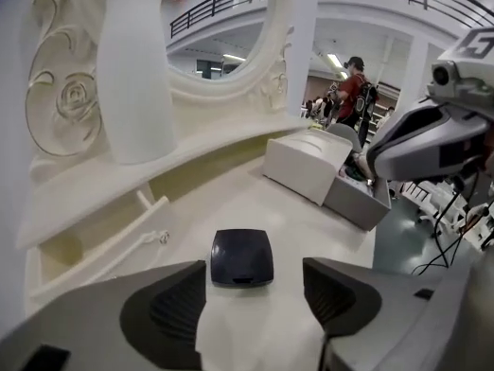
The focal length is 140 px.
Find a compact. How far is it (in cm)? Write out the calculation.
Position in the image: (242, 256)
Edge pixels: (210, 258), (273, 258)
Apparent size = 273 - 210 = 63 px
True size ≈ 6.7 cm
Distance = focal length * true size / apparent size = 140 * 6.7 / 63 = 14.9 cm
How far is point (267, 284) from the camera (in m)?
0.135
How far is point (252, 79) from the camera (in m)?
0.324
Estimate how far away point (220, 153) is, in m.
0.367
